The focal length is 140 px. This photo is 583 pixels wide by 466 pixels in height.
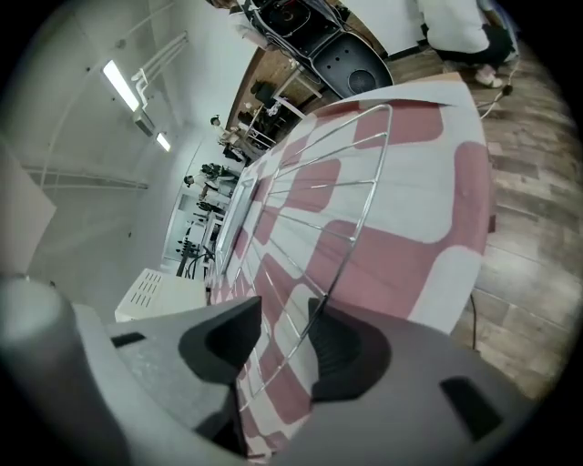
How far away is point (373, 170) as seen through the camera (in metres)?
0.098

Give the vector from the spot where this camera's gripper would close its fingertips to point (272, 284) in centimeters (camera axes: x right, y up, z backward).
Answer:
(-0.8, -1.3, -6.2)

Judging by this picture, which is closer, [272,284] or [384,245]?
[384,245]

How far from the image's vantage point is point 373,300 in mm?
74

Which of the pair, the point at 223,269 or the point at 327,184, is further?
the point at 223,269

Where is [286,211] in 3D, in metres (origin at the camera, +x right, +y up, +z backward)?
(0.002, 0.030, -0.195)

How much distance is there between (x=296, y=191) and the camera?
7.40 inches

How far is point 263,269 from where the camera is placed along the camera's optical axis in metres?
0.199

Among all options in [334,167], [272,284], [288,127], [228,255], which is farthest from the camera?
[288,127]

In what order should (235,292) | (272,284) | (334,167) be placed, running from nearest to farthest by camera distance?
(334,167) → (272,284) → (235,292)

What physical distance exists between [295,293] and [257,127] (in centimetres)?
409.7

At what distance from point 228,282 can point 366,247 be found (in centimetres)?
33.5

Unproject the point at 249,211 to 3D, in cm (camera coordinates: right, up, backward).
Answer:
(-9.4, 5.4, -35.1)

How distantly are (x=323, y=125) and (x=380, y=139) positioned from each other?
121 mm

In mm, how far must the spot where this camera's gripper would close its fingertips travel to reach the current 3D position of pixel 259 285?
99

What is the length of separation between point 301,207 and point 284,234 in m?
0.042

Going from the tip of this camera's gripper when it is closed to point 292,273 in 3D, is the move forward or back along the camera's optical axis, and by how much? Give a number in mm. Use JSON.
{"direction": "forward", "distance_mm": 38}

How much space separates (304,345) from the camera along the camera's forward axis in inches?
4.00

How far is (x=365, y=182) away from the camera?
0.099 metres

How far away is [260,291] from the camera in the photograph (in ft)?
0.611

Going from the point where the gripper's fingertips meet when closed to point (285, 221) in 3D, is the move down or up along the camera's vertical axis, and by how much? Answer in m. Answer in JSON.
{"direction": "up", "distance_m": 0.068}

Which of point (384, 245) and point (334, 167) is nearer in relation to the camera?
point (384, 245)

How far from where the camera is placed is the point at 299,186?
18.6 centimetres

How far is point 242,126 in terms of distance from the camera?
2.770 meters

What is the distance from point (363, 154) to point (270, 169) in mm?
253

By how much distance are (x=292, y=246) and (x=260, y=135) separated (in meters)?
3.676

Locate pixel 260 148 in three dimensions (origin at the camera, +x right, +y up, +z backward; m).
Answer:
(-0.640, 2.243, -3.331)
